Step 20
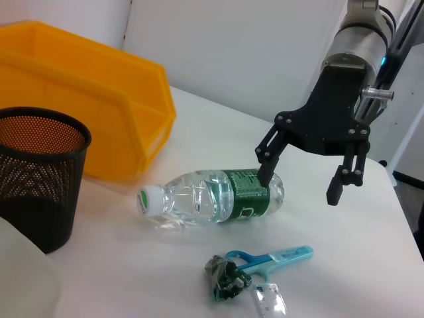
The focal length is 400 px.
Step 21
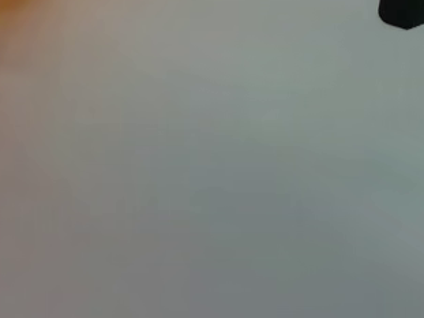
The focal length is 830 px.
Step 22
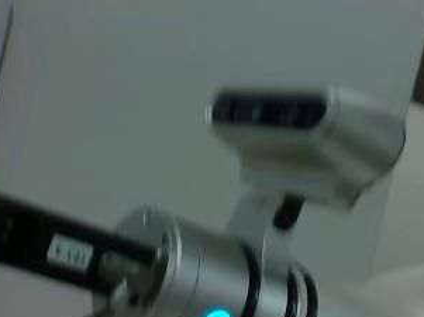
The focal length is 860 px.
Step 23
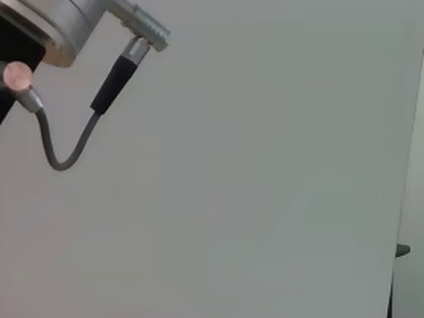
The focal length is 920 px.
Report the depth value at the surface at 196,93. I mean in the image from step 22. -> 83.6 centimeters.
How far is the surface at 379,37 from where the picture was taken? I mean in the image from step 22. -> 80.6 centimeters.
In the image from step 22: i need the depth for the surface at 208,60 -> 83.7 centimeters.
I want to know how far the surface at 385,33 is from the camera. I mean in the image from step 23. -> 81.7 centimeters.
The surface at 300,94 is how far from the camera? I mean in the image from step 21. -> 26.7 centimeters.
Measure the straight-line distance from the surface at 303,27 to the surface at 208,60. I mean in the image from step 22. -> 9.5 centimeters.
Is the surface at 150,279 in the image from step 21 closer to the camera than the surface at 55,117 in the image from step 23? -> Yep.
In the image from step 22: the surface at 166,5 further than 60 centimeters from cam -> Yep.
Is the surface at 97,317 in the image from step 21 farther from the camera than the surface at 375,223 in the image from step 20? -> Nope.
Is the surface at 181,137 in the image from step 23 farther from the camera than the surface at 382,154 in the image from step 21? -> Yep.
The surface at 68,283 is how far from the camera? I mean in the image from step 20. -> 33.6 centimeters.
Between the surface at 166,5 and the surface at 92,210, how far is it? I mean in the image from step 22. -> 21.7 centimeters.
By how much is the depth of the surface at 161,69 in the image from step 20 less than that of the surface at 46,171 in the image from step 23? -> 35.4 centimeters.
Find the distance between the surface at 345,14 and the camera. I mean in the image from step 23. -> 82.4 centimeters.
